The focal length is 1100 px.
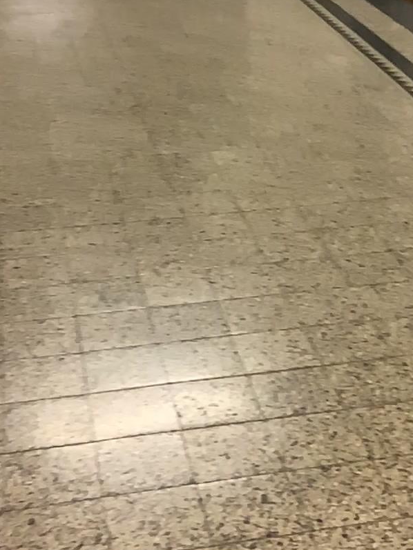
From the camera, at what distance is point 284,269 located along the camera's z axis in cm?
329

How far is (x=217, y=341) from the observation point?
9.56 ft

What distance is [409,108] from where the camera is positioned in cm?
458

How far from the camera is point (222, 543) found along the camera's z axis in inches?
87.3

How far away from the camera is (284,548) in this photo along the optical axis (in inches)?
86.5

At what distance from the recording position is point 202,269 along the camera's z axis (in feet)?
10.8

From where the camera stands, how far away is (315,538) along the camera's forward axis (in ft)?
7.29

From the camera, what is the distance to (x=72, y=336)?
2.95 m

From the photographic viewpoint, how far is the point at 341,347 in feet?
9.46
